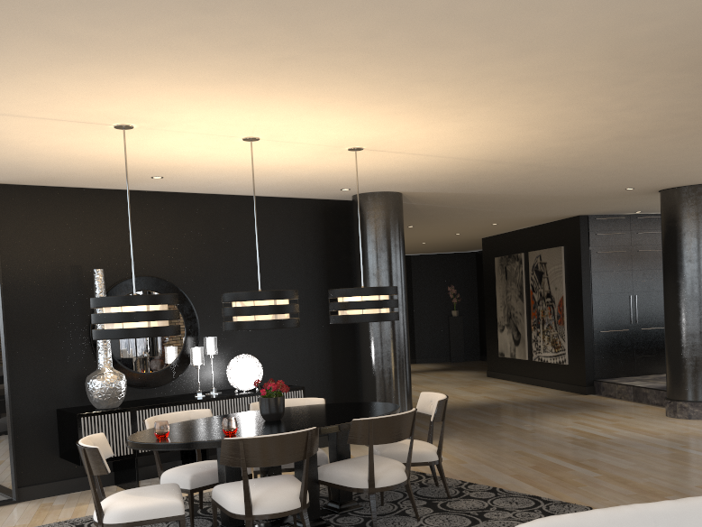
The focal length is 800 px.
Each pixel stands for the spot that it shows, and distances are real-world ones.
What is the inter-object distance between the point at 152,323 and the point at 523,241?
1000cm

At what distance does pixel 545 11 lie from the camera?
11.3 feet

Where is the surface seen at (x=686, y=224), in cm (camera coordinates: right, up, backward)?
(391, 45, -928)

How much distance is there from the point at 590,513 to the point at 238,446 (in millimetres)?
2507

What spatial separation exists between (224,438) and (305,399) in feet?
5.56

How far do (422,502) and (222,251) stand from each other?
3.46m

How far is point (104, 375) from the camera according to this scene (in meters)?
6.82

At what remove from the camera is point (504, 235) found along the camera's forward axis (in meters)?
14.7

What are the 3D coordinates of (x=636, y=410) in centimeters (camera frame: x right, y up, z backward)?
(372, -190, -1014)

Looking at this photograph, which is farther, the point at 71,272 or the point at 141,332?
the point at 71,272

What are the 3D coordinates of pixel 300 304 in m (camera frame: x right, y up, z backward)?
(-0.55, -0.45, -8.63)

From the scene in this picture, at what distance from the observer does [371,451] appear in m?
5.18

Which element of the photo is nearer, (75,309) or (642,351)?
(75,309)

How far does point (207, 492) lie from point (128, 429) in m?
0.87

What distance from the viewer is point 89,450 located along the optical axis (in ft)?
15.2

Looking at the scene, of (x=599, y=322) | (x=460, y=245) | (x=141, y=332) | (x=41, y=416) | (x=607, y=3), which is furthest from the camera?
(x=460, y=245)

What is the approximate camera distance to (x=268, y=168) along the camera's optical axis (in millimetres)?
6841

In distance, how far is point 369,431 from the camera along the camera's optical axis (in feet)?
16.9

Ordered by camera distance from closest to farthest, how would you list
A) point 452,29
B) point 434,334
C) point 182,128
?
point 452,29
point 182,128
point 434,334

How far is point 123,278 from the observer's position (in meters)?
7.50

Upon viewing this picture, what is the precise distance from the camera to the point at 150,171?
6704 millimetres

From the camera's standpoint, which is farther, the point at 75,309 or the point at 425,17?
the point at 75,309

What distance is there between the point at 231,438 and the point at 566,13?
9.50ft
